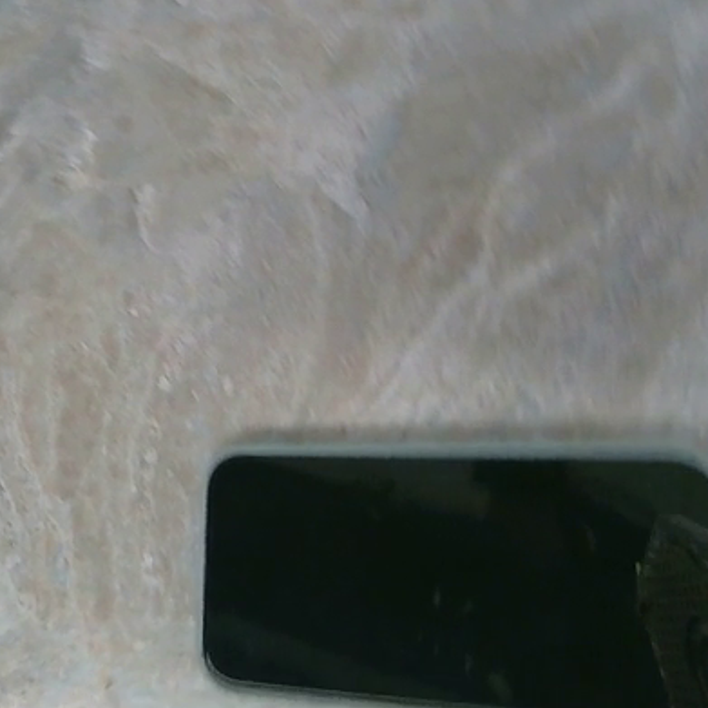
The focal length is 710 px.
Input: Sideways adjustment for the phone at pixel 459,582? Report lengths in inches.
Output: right 1.8 inches
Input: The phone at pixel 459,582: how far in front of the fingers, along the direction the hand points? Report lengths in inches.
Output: 2.9 inches
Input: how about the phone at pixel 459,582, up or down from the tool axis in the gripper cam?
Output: down
